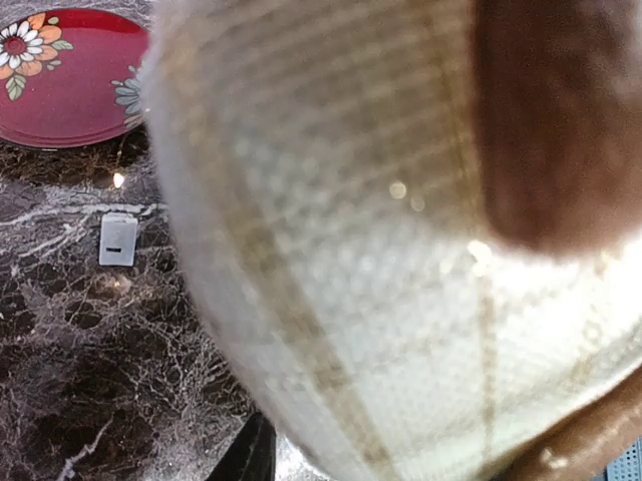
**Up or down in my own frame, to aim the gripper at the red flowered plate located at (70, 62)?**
Up

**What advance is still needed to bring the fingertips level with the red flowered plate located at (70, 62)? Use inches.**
6.4 inches

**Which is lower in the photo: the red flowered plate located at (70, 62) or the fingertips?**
The fingertips

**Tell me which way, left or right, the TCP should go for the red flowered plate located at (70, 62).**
Left

